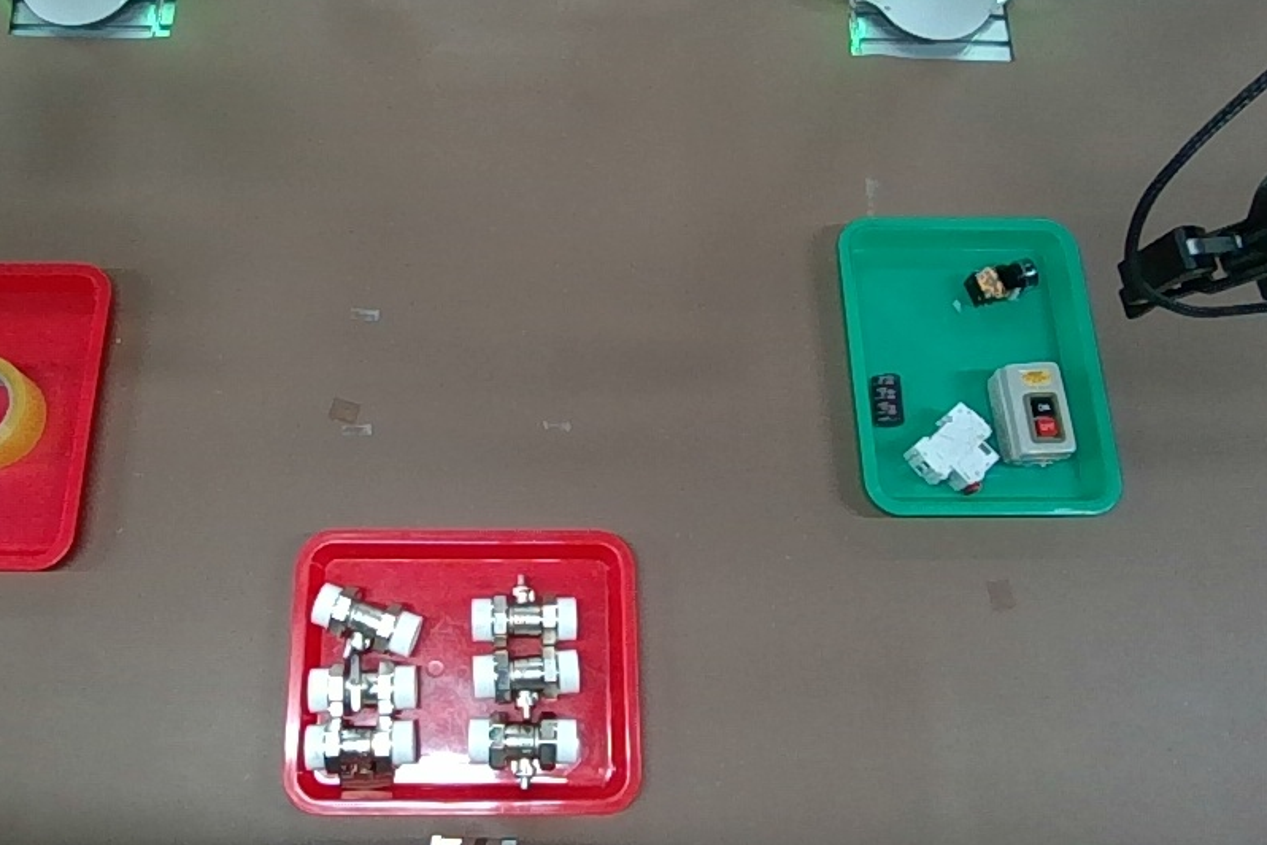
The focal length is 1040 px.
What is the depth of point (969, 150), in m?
1.210
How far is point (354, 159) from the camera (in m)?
1.211
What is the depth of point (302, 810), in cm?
96.0
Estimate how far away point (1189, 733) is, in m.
1.005
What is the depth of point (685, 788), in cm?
99.2
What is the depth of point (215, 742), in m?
0.999
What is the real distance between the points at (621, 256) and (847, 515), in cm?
37.1
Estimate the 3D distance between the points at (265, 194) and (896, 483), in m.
0.765
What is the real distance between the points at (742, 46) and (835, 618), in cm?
68.5
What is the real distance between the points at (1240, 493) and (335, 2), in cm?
115.3
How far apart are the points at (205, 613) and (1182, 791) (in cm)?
96.0
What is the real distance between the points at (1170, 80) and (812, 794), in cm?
94.6
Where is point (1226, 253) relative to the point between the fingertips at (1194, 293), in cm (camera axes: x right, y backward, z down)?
-4.2, 9.0, -1.5
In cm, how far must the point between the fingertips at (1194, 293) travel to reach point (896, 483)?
42.6
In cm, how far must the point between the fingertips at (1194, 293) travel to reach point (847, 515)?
44.1
